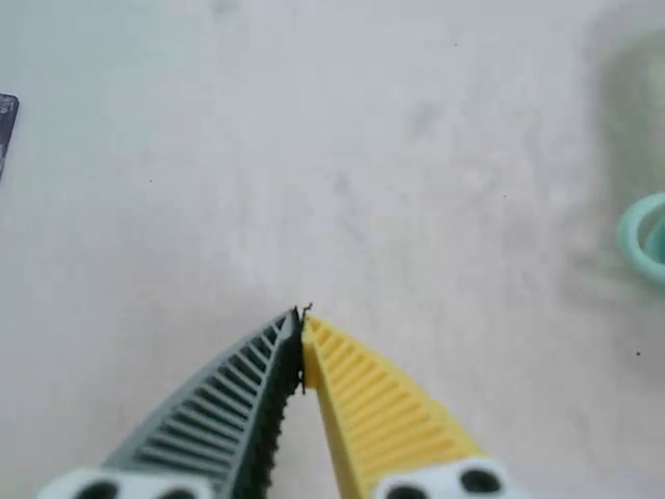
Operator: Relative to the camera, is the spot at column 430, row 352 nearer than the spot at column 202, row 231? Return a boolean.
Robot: true
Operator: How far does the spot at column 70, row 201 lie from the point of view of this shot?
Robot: 22.3 cm
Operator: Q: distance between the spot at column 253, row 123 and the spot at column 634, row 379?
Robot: 18.0 cm
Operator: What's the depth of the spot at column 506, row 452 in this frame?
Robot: 14.6 cm
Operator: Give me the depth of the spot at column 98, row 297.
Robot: 20.0 cm
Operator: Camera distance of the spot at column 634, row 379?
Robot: 14.7 cm
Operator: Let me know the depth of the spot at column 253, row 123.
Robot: 21.9 cm
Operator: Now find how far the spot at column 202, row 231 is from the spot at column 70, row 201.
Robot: 7.3 cm
